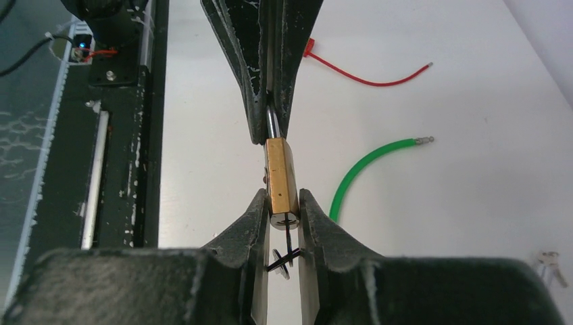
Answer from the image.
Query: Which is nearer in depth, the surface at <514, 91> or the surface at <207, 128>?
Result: The surface at <207, 128>.
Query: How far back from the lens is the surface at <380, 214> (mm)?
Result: 400 mm.
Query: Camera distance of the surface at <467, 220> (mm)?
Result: 406 mm.
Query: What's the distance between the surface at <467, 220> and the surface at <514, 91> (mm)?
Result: 279 mm.
